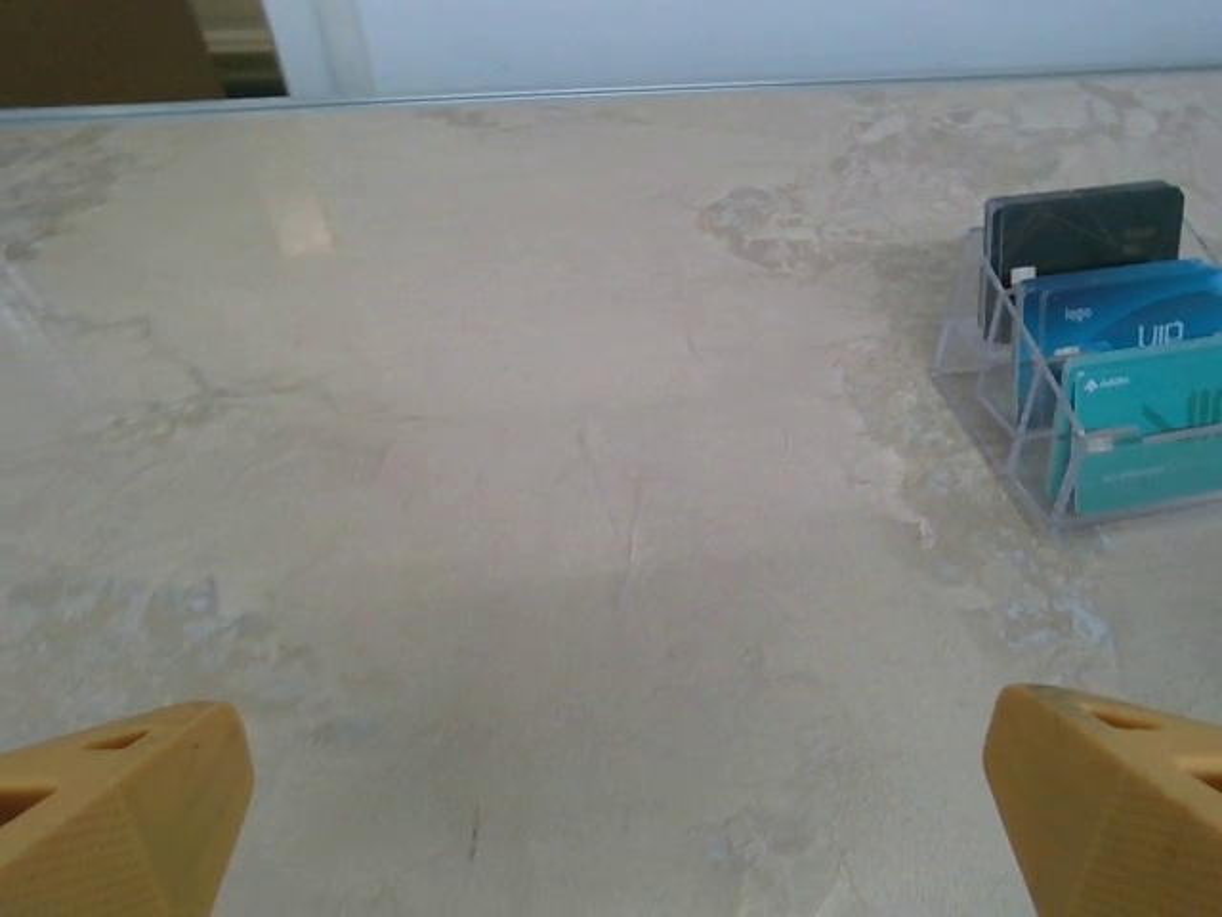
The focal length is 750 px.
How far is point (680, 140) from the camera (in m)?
0.47
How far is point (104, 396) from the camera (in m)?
0.32
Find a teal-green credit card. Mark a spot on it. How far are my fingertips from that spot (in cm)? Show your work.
Where the fingertips would meet: at (609, 725), depth ~ 9.4 cm
Teal-green credit card: at (1148, 396), depth ~ 28.4 cm
Forward = object depth - fingertip depth = 28.4 - 9.4 = 19.0 cm
Right of the fingertips ~ 20.9 cm
Down from the fingertips ~ -5.6 cm
Straight-line distance = sqrt(forward**2 + right**2 + down**2) = sqrt(19.0**2 + 20.9**2 + (-5.6)**2) = 28.8 cm
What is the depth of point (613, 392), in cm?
33.3
